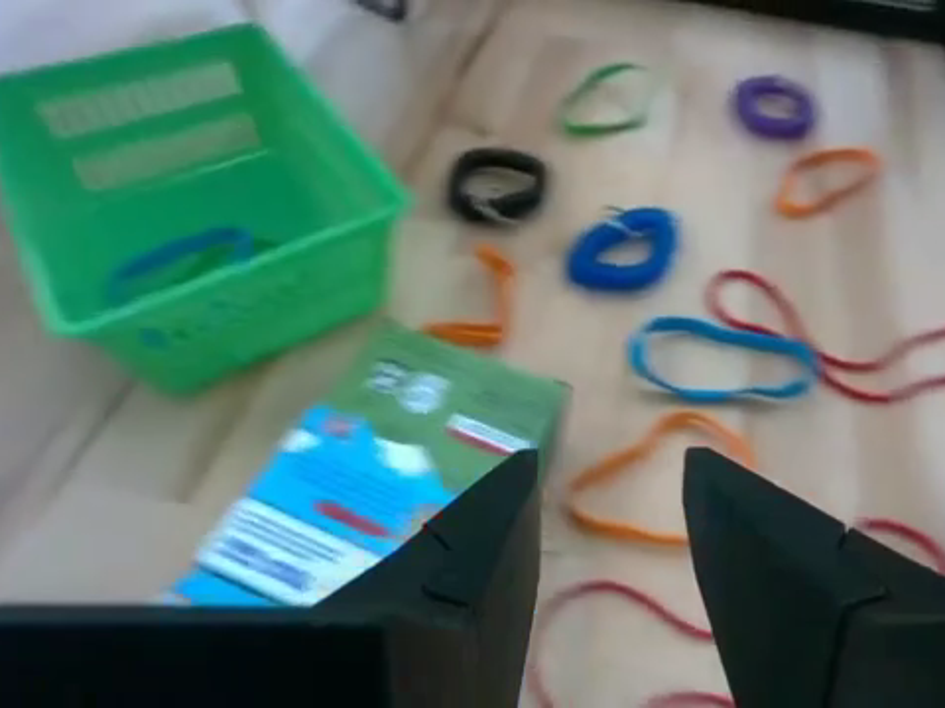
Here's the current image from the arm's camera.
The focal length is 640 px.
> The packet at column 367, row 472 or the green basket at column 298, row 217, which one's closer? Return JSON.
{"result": "packet"}
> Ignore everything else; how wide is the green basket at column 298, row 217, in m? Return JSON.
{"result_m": 0.110}
